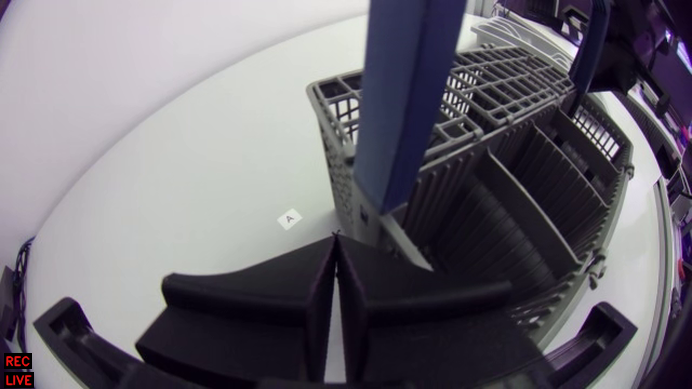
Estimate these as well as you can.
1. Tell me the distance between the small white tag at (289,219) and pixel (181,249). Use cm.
11.4 centimeters
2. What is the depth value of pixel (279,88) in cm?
35.0 centimeters
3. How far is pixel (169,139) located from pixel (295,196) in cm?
23.6 centimeters
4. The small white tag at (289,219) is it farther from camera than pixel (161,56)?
No
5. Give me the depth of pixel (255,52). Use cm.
47.6 centimeters
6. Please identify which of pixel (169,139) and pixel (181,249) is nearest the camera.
Pixel (181,249)
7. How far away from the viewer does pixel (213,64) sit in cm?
42.2 centimeters
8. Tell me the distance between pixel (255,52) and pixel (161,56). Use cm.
21.3 centimeters
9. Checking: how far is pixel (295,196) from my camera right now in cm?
22.4 centimeters
